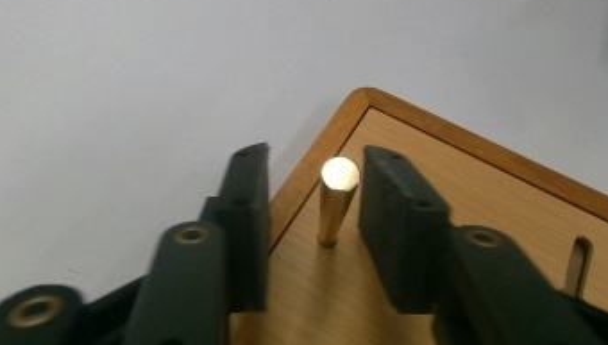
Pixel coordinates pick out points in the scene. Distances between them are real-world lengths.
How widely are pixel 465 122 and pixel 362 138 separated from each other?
0.192 feet

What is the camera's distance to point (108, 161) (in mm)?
144

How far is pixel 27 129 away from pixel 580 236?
20.0 cm

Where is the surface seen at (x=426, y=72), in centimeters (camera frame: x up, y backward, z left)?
(4.6, -18.1, -5.6)

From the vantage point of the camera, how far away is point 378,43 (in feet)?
0.620

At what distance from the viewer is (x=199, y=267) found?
65 millimetres

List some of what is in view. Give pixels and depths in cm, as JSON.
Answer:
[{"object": "brass peg", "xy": [335, 202], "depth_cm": 8.4}]

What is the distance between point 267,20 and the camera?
0.192 metres

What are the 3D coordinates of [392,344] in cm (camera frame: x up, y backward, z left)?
(-4.8, -10.8, -2.5)

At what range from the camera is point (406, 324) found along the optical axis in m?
0.104

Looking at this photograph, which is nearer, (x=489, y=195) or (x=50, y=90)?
(x=489, y=195)

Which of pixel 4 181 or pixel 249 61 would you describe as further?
pixel 249 61

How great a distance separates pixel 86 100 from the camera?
0.159m

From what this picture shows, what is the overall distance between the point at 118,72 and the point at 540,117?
0.607 ft

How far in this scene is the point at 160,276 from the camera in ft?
0.207

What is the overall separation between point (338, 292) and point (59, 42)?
0.547 feet

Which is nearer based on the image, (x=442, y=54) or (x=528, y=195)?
(x=528, y=195)

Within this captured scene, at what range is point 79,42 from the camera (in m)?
0.176
